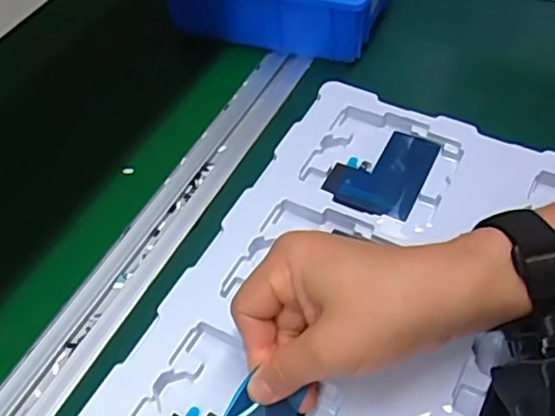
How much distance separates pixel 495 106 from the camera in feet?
2.058

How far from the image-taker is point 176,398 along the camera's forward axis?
316 mm

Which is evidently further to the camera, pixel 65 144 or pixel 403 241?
pixel 65 144

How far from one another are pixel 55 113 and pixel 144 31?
0.512ft

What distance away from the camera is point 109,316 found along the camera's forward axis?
0.377m

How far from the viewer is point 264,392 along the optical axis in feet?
0.963

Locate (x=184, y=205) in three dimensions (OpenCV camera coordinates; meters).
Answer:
(-0.068, -0.002, 0.434)

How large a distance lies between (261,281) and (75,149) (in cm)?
56.6

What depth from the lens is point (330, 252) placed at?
0.284 m

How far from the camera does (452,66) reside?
0.635 metres

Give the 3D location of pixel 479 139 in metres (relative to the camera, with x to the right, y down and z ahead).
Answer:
(0.140, -0.048, 0.414)

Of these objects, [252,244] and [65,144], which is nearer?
[252,244]

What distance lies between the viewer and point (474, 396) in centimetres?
31.2

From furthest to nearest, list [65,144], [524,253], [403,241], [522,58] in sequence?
[65,144] > [522,58] > [403,241] > [524,253]

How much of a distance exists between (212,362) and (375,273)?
4.53 inches

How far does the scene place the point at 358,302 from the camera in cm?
26.4

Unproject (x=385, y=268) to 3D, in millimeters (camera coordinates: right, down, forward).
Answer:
(49, 28, 272)

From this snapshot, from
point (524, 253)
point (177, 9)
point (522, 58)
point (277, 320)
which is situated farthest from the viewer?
point (522, 58)

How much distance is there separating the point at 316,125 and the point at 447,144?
93 millimetres

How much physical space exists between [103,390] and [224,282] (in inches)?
3.50

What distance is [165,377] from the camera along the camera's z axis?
0.319 metres

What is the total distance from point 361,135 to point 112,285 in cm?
20.4
